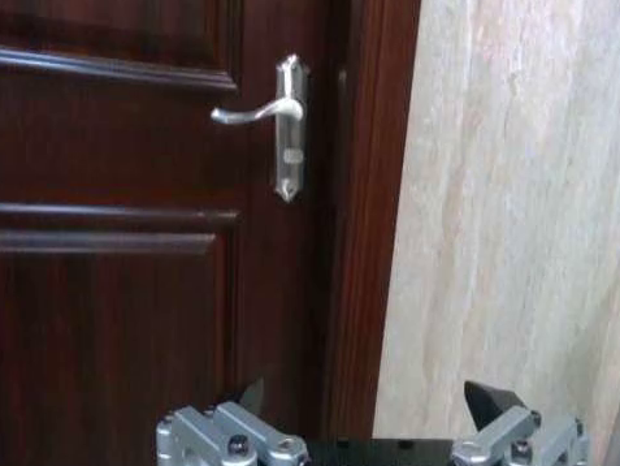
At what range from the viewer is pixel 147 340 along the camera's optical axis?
2.050 ft

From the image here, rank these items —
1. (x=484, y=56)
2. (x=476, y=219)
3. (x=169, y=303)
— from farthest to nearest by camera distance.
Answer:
1. (x=169, y=303)
2. (x=476, y=219)
3. (x=484, y=56)

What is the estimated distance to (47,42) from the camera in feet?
1.692

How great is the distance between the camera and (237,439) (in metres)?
0.137

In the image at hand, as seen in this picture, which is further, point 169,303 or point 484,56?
point 169,303

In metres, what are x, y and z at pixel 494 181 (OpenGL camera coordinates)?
(0.247, 0.052, -0.546)

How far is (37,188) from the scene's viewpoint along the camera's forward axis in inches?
21.67

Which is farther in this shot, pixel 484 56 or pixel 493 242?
pixel 493 242

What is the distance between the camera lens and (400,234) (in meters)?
0.543

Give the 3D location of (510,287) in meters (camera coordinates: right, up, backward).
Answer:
(0.294, -0.059, -0.593)

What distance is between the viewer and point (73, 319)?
599 mm

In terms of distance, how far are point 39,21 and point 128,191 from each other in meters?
0.168

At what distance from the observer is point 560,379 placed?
0.658 m

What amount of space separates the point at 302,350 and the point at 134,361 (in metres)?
0.247

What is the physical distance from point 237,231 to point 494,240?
1.190ft

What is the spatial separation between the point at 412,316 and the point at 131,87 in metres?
0.425

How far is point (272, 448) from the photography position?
135 mm
